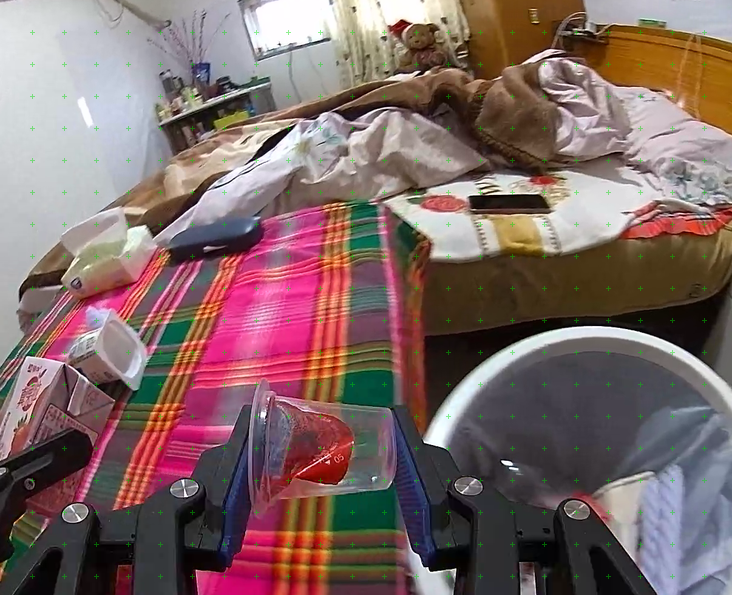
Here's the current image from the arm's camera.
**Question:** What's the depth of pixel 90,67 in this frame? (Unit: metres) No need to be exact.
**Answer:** Pixel 90,67 has a depth from the camera of 1.40 m.

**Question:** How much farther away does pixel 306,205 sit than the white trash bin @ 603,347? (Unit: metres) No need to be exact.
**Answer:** Pixel 306,205 is farther from the camera than the white trash bin @ 603,347 by 0.49 m.

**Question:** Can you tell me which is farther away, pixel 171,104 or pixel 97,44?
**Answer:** Measured from the camera, the farther of pixel 171,104 and pixel 97,44 is pixel 171,104.

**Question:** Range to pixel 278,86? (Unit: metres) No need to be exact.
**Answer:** The distance from the camera to pixel 278,86 is 2.38 m.

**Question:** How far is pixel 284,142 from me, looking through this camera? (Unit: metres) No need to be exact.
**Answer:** The photo places pixel 284,142 at a depth of 0.75 m.

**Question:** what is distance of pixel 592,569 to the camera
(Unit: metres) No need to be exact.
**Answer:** In camera coordinates, pixel 592,569 has a depth of 0.05 m.

